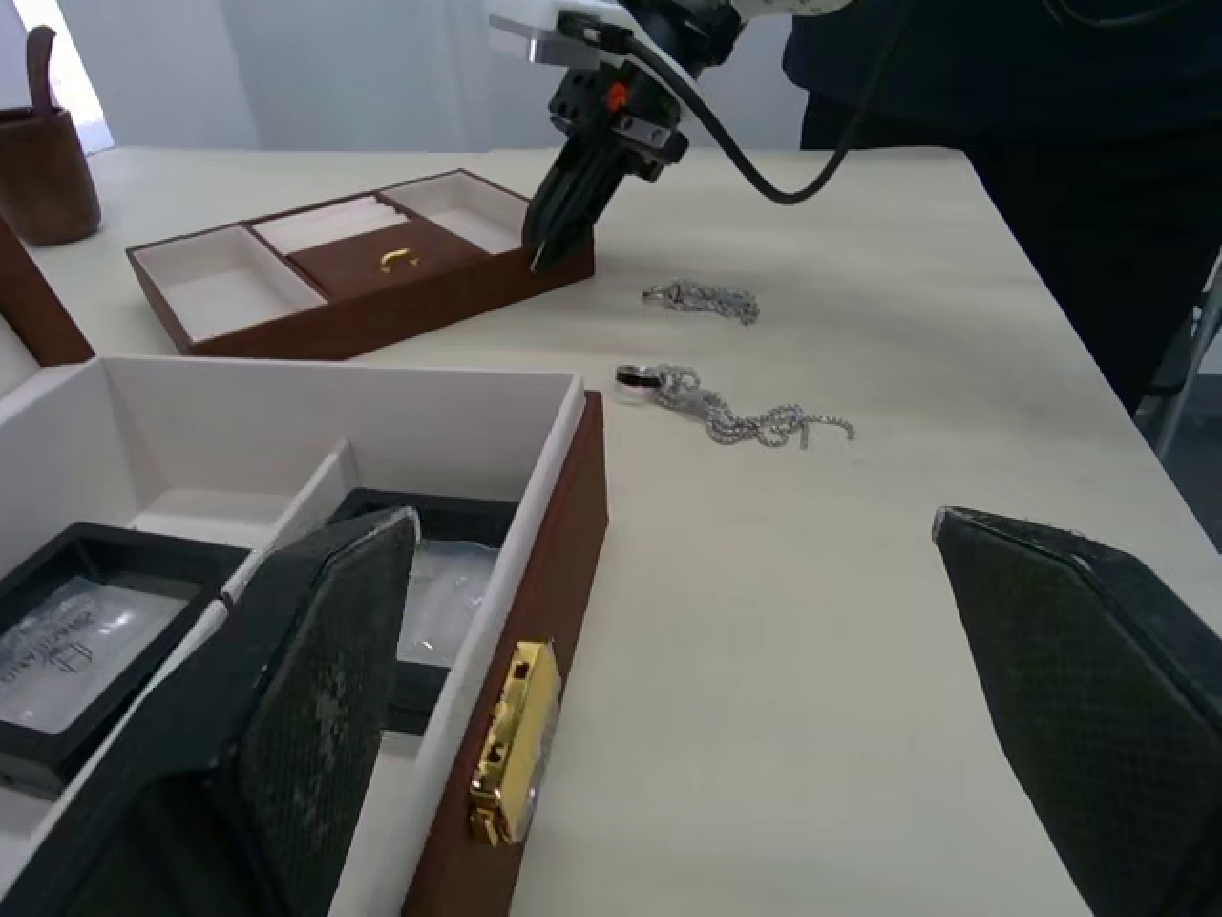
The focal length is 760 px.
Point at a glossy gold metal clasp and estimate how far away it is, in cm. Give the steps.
Position in the image: (506, 778)
Endpoints: (489, 844), (543, 645)
Apparent span = √((543 − 489)² + (844 − 645)²) = 206 px
Actual span ≈ 3.6 cm
Depth = focal length × actual span ÷ apparent span = 760 × 3.6 ÷ 206 = 13.3 cm
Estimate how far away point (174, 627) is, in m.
0.187
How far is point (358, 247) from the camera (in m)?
0.434
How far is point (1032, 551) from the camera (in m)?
0.080
